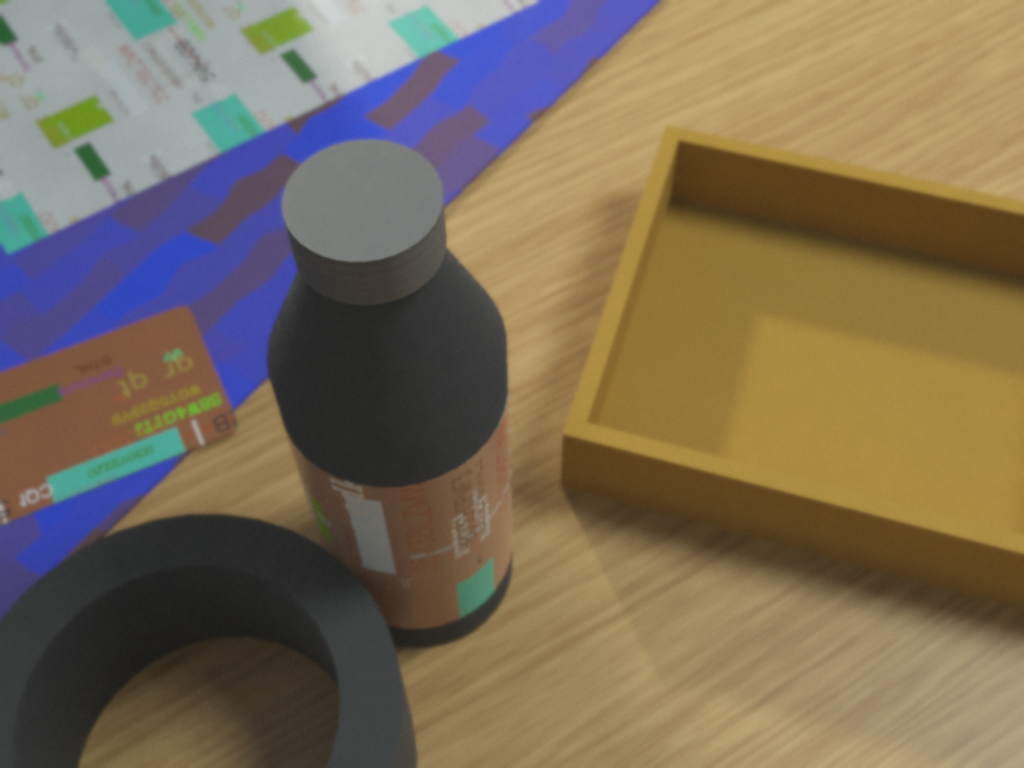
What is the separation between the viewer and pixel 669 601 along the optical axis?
0.361 m

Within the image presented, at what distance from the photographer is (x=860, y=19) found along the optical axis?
0.492 m

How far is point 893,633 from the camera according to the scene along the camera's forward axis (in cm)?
35.5

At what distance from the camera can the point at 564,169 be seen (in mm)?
451

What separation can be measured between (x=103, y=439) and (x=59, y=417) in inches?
0.68

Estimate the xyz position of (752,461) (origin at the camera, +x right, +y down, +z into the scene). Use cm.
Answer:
(7.3, 2.3, 38.2)

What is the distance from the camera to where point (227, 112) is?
46.5 centimetres

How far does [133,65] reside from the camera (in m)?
0.479

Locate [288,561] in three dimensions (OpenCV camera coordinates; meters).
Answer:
(-0.056, 0.044, 0.317)

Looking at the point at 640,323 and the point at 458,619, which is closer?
the point at 458,619

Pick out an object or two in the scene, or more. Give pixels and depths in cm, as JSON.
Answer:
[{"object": "bottle", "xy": [395, 391], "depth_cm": 25.3}]

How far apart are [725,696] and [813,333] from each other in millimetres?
125

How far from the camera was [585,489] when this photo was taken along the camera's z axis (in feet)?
1.242

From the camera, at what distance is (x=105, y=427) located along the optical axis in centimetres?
39.1

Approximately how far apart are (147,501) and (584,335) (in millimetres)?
146

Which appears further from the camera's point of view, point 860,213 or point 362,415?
point 860,213

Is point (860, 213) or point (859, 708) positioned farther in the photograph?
point (860, 213)

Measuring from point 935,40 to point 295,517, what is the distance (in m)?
0.305
